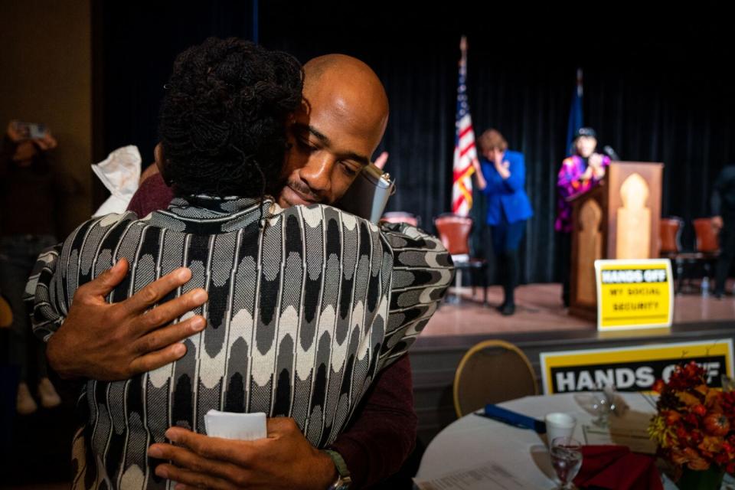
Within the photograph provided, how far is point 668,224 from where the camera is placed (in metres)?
6.72

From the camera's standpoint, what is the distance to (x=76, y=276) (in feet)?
2.45

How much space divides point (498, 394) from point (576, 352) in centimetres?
82

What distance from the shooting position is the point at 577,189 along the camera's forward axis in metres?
5.24

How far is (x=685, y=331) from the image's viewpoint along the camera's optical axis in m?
3.75

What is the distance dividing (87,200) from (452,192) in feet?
16.5

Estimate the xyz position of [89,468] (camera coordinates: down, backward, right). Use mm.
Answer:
(332, -813, -414)

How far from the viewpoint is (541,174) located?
831 cm

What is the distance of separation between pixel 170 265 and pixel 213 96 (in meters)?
0.23

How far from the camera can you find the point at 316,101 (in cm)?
111

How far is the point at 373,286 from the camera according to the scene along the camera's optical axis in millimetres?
801

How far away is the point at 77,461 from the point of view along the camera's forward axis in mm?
840

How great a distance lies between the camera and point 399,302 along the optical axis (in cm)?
85

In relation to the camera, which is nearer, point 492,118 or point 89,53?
point 89,53

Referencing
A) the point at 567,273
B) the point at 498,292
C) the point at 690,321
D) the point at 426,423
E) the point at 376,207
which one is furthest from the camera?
the point at 498,292

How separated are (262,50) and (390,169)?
6845mm

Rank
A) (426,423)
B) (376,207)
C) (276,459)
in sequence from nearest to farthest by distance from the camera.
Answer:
1. (276,459)
2. (376,207)
3. (426,423)

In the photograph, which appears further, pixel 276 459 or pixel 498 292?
pixel 498 292

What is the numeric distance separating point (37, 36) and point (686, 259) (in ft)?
22.9

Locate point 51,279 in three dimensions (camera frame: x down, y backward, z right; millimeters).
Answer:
(52, -815, -470)

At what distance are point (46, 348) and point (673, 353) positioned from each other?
3.47m

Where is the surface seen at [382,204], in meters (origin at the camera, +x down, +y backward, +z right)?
(-0.11, -1.45, 0.04)
